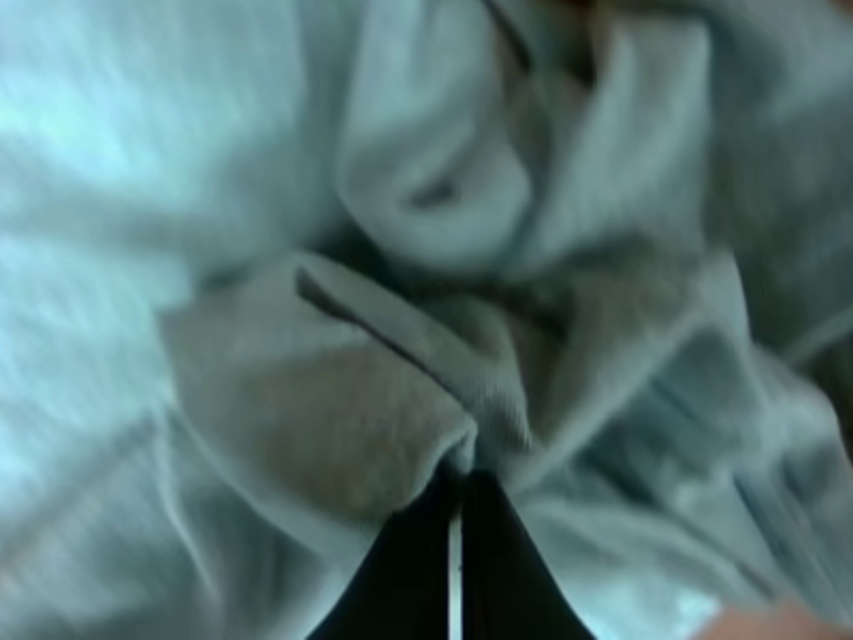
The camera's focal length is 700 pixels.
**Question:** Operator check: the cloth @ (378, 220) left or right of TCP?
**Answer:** I'm going with left.

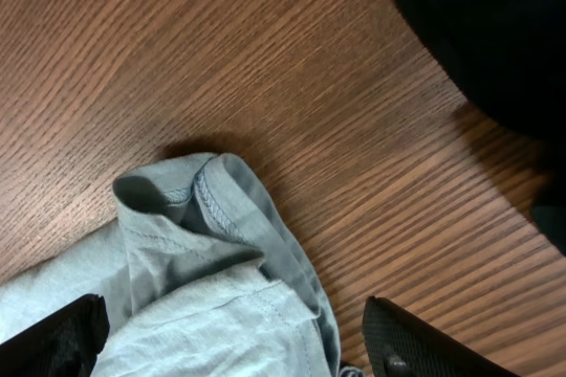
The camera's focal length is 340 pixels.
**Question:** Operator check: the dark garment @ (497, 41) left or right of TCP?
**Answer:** I'm going with right.

